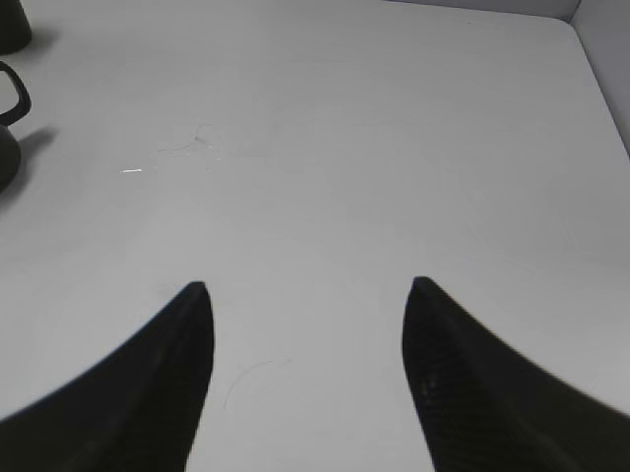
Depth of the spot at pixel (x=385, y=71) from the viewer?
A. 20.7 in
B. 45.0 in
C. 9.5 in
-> A
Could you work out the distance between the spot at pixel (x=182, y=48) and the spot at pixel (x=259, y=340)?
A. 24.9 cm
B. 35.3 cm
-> B
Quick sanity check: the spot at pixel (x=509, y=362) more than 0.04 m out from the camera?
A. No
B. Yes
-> B
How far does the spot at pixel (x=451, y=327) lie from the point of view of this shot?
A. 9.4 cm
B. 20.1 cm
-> A
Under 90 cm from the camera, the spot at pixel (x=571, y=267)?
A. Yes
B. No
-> A
